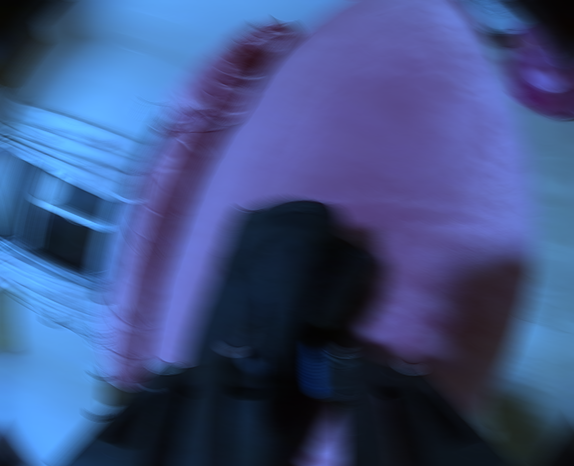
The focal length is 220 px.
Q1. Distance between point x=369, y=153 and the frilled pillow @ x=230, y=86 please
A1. The distance is about 622 mm.

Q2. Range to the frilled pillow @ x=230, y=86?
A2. It's roughly 526 mm from the lens.

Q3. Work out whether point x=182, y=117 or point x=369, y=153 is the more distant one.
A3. Point x=182, y=117, I'd say.

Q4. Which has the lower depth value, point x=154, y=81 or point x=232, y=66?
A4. Looks like point x=232, y=66.

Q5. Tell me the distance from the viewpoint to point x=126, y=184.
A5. The depth is 1479 mm.

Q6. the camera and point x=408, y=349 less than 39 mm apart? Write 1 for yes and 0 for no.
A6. 0

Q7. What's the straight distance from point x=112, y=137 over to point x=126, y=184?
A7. I'd say 497 mm.

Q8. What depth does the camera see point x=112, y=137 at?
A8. Its depth is about 1311 mm.

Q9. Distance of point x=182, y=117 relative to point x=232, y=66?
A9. Somewhere around 233 mm.

